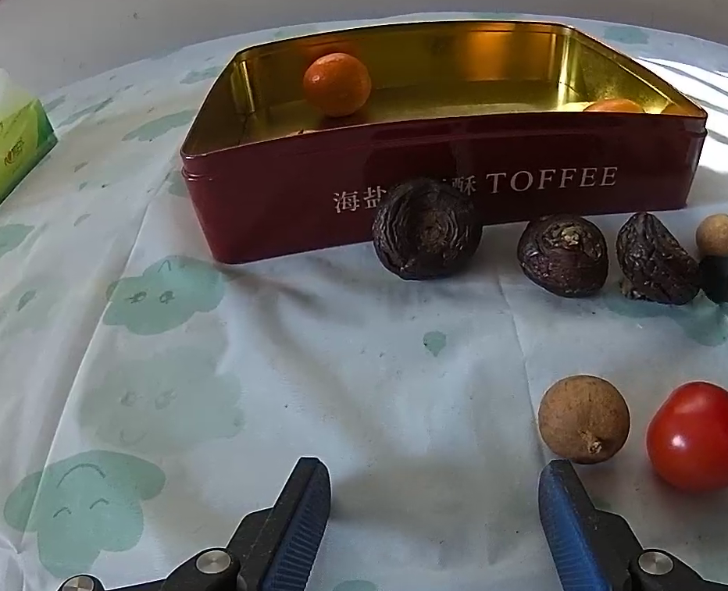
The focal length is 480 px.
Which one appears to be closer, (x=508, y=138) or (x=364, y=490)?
(x=364, y=490)

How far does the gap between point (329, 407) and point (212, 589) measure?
0.257 feet

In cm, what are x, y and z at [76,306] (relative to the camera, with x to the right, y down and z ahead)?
(-13.6, 0.2, 19.7)

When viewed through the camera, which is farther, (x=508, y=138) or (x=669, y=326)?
(x=508, y=138)

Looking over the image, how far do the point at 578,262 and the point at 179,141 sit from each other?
0.275 meters

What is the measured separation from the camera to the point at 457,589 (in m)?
0.099

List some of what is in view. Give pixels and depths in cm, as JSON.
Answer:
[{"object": "cloth-covered table", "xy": [196, 401], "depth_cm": 15.0}, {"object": "red tomato", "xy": [700, 436], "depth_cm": 9.3}, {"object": "red toffee tin", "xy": [508, 206], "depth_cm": 19.4}]

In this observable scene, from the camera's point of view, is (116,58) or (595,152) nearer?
(595,152)

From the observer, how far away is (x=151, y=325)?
17.9 cm

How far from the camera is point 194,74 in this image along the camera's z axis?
1.447 feet

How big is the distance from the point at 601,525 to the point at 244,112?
1.033 ft

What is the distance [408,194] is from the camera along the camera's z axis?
0.545 feet

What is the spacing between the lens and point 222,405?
0.487ft

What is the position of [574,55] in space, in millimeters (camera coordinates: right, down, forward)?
(144, -179, 292)

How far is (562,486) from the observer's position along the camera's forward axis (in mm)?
95

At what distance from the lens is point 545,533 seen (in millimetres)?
105

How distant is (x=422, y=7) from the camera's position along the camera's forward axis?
0.601 meters

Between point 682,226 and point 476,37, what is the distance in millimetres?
201
